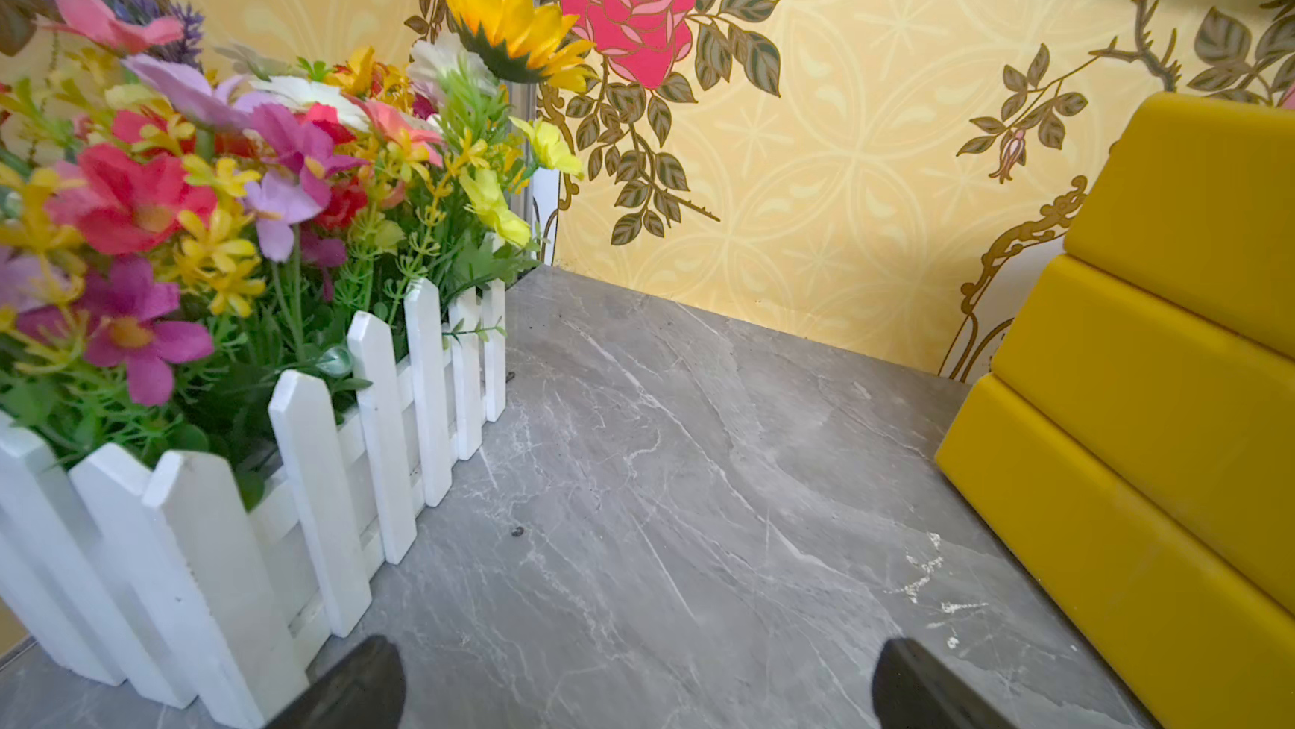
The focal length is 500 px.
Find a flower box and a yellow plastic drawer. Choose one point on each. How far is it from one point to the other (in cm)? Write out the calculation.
Flower box: pixel (182, 592), depth: about 13.5 cm
Yellow plastic drawer: pixel (1097, 542), depth: about 25.0 cm
Offset across the image: about 35.6 cm
Depth offset = 25.0 - 13.5 = 11.5 cm
Straight-line distance = sqrt(offset across the image^2 + depth offset^2) = sqrt(35.6^2 + 11.5^2) = 37.4 cm
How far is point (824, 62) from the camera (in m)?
0.421
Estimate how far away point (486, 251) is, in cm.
20.8
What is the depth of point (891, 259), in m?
0.477
